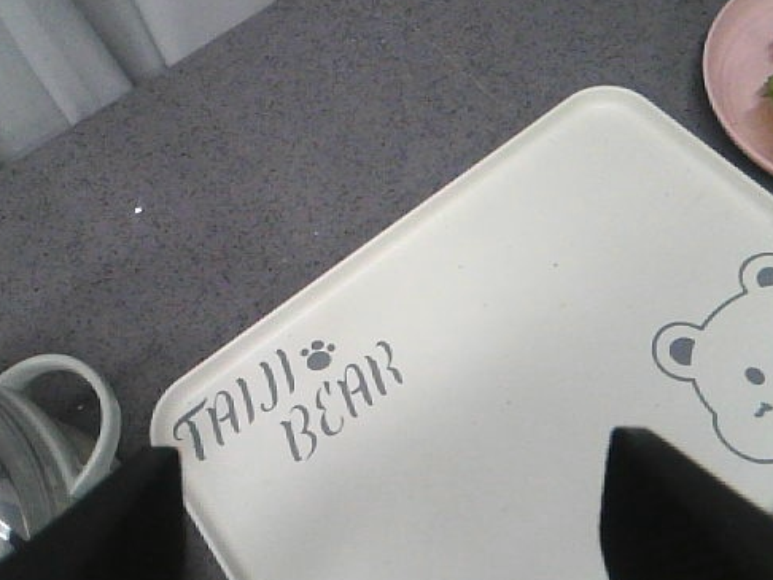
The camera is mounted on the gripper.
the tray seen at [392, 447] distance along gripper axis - 27.9 cm
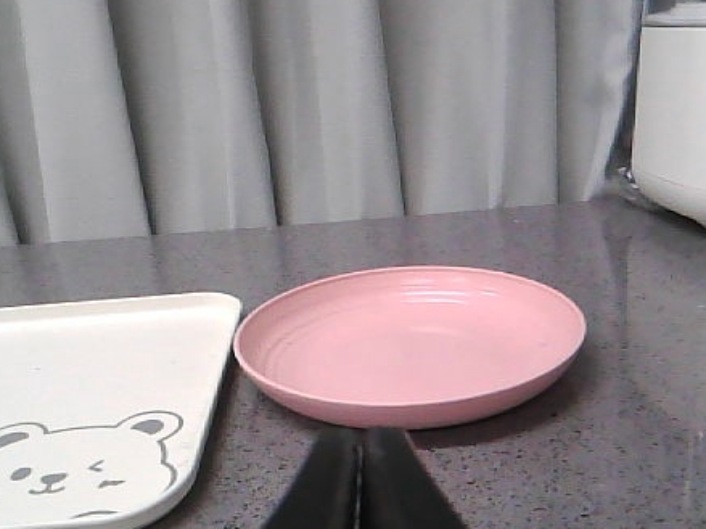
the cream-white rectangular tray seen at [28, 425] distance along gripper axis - 27.1 cm
